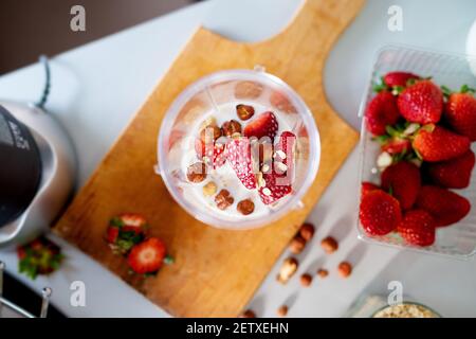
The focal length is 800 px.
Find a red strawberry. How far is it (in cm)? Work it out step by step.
Location: (442, 204)
Edge pixels: (418, 195), (467, 214)
Apparent size = sqrt((467 - 418)^2 + (214 - 195)^2) = 53 px
Physical size ≈ 3.9 cm
Distance from the camera = focal length * physical size / apparent size = 800 * 3.9 / 53 = 58.9 cm
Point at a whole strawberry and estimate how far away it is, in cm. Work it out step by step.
Location: (439, 144)
Edge pixels: (413, 142), (469, 146)
Apparent size = sqrt((469 - 413)^2 + (146 - 142)^2) = 56 px
Physical size ≈ 4.0 cm
Distance from the camera = focal length * physical size / apparent size = 800 * 4.0 / 56 = 57.1 cm
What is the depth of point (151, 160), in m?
0.601
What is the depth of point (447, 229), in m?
0.604
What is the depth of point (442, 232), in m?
0.606
